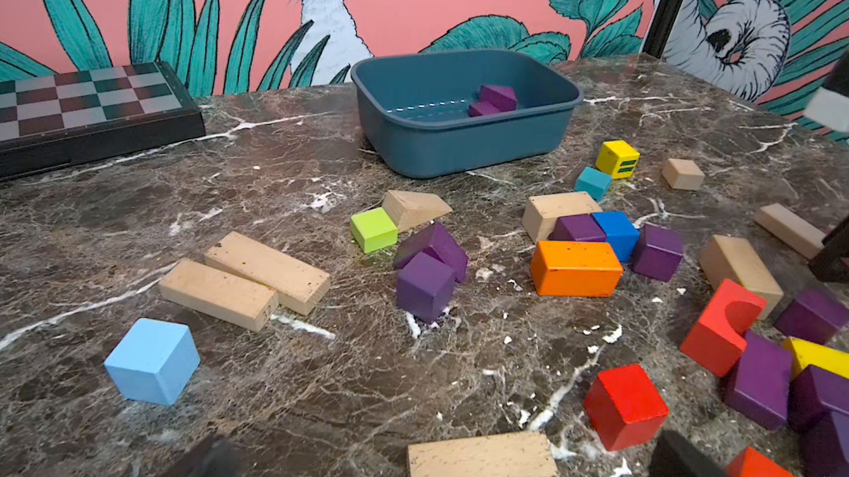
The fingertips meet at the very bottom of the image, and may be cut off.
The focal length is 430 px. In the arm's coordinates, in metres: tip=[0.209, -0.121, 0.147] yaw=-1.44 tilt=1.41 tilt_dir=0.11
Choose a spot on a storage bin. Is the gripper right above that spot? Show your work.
Storage bin: pixel (461, 139)
Going straight down, the gripper lands: below the image
Offset right in the image ≈ 0.031 m
Offset up in the image ≈ 0.327 m
Image right, in the arm's axes = (cos(yaw), sin(yaw)) = (cos(-1.44), sin(-1.44)) = (0.130, -0.991)
Image up, in the arm's axes = (-sin(yaw), cos(yaw)) = (0.991, 0.130)
Move = offset right × image right + offset up × image up = 0.031 × (0.130, -0.991) + 0.327 × (0.991, 0.130) = (0.328, 0.012) m
Goal = tip + move = (0.209, -0.121) + (0.328, 0.012) = (0.537, -0.109) m
Length of the move = √(0.328² + 0.012²) = 0.328 m
Lined up (within 0.02 m)? 0.328 ≥ 0.02, so no
